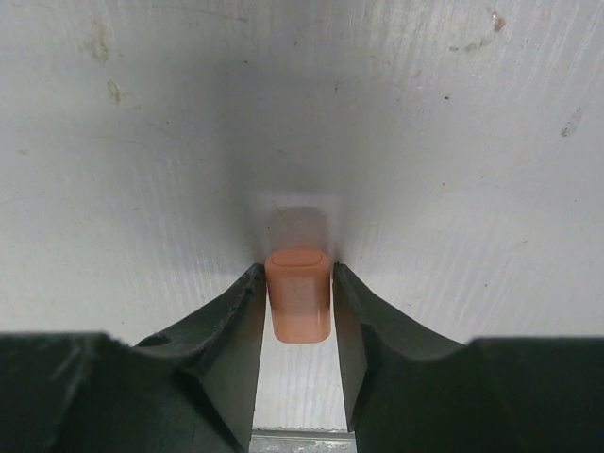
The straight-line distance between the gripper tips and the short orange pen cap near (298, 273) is 1.5 cm.
